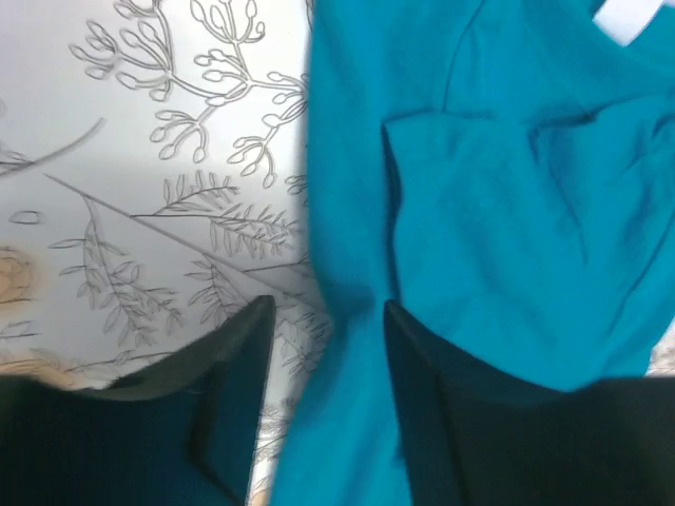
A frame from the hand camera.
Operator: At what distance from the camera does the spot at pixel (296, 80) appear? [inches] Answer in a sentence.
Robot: The estimated depth of the spot at pixel (296, 80) from the camera is 5.3 in.
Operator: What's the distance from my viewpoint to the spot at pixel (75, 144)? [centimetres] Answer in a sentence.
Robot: Along the camera's viewing axis, the spot at pixel (75, 144) is 11.6 cm out.
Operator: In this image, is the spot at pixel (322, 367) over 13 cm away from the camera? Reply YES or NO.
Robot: YES
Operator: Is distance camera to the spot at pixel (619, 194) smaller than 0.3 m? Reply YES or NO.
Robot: YES
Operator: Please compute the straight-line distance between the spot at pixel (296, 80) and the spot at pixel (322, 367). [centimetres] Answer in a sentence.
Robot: The vector from the spot at pixel (296, 80) to the spot at pixel (322, 367) has a length of 10.7 cm.
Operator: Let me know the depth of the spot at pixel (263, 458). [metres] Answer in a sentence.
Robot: The estimated depth of the spot at pixel (263, 458) from the camera is 0.173 m.
